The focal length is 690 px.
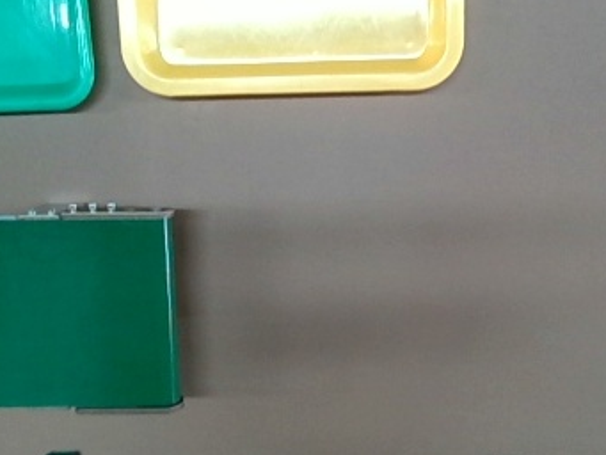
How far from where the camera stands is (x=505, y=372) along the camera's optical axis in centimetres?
60.3

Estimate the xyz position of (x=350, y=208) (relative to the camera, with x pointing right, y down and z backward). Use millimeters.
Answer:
(41, -16, -580)

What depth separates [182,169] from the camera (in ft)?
1.898

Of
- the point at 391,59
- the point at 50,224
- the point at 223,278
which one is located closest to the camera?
the point at 50,224

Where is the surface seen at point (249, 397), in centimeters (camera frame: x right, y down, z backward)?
(-4.7, 15.1, -61.5)

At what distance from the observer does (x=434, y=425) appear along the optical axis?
0.615m

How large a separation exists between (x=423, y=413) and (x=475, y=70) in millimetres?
303

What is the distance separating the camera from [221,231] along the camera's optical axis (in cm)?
58.7

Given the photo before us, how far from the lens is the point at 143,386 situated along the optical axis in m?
0.545

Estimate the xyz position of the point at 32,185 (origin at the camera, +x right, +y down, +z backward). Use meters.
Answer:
(-0.225, -0.035, -0.585)

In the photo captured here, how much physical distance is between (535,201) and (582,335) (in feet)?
0.421

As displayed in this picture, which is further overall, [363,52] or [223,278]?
[223,278]

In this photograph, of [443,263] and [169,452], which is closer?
[443,263]

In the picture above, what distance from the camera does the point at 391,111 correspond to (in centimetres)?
56.3

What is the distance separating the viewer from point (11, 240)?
52.3cm

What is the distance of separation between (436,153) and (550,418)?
10.35 inches

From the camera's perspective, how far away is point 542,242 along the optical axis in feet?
1.902

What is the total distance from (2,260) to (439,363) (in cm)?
36.7

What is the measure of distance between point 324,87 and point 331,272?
0.157 meters

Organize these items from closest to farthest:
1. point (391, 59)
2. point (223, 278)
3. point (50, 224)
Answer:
point (50, 224) < point (391, 59) < point (223, 278)

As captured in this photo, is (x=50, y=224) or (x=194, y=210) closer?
(x=50, y=224)

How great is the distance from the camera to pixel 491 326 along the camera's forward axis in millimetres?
595

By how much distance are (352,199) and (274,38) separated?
147 mm
